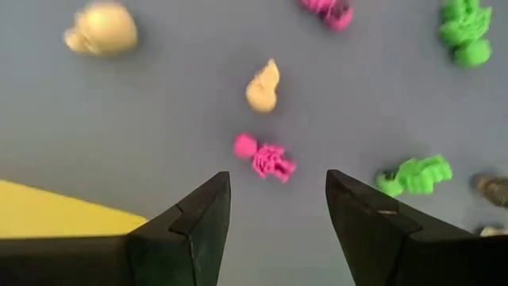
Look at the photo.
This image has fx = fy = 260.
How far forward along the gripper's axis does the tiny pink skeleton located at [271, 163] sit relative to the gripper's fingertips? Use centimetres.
Around 2.8 centimetres

